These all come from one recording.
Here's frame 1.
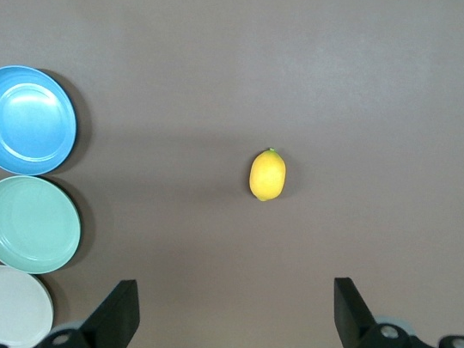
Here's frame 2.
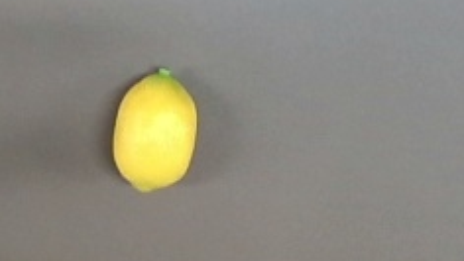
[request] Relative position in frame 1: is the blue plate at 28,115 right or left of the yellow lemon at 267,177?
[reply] Left.
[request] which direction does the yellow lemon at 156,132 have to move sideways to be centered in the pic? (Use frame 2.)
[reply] Right.
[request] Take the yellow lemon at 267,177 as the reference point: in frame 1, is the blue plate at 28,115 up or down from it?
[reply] Up.
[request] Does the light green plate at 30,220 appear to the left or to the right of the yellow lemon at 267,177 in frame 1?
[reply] Left.
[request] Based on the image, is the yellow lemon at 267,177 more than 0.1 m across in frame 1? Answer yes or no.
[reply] No.
